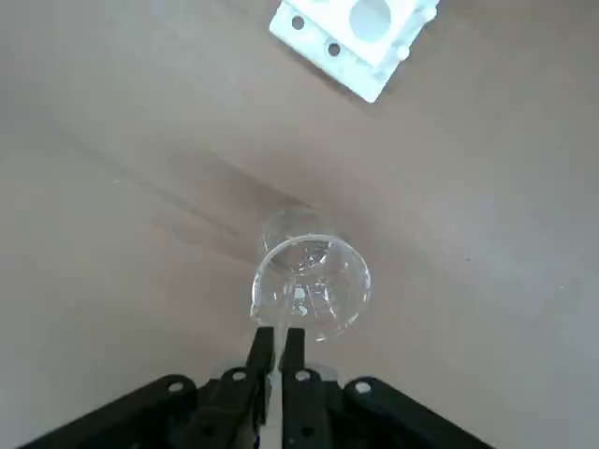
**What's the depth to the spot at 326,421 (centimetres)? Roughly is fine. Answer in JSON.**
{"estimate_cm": 8}

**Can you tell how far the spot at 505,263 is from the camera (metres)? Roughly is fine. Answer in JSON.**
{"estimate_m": 0.36}

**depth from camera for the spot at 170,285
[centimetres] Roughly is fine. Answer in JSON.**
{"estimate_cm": 32}

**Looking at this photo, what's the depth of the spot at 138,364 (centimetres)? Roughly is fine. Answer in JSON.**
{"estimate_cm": 34}

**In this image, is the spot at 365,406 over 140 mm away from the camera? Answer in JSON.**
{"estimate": false}

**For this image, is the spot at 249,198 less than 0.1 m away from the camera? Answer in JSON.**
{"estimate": false}

